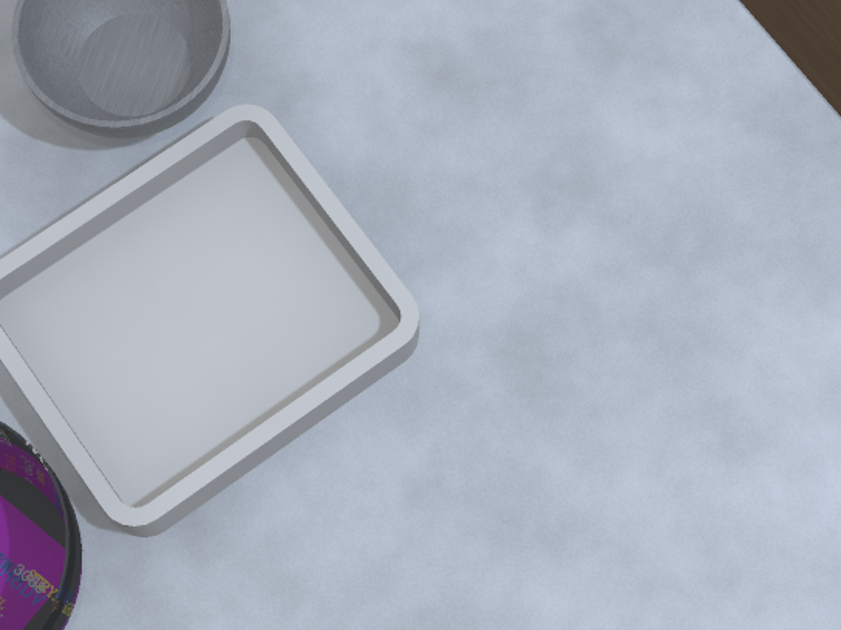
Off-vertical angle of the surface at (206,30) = 38 degrees
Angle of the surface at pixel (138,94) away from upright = 90 degrees
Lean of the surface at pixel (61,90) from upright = 39 degrees
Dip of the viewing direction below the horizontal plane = 73 degrees
